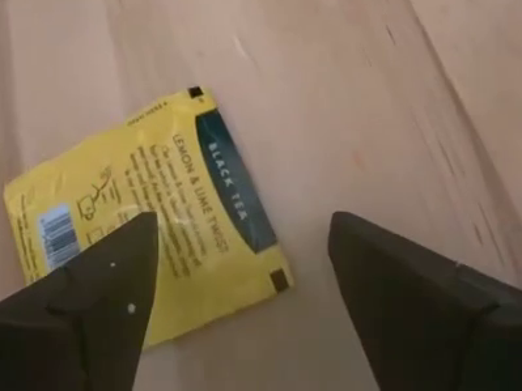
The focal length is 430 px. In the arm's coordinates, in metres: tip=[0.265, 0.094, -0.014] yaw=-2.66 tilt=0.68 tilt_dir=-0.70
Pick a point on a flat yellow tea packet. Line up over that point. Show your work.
Flat yellow tea packet: at (199, 263)
Spot straight below the gripper: (253, 231)
Error right in the image ≈ -0.014 m
Error up in the image ≈ -0.009 m
Image right, in the arm's axes = (cos(yaw), sin(yaw)) = (cos(-2.66), sin(-2.66)) = (-0.886, -0.463)
Image up, in the arm's axes = (-sin(yaw), cos(yaw)) = (0.463, -0.886)
Move = error right × image right + error up × image up = -0.014 × (-0.886, -0.463) + (-0.009) × (0.463, -0.886) = (0.008, 0.014) m
Target = tip + move = (0.265, 0.094) + (0.008, 0.014) = (0.273, 0.108) m
Length of the move = √(0.008² + 0.014²) = 0.016 m
Lined up to begin with (within 0.02 m)? 0.016 < 0.02, so yes
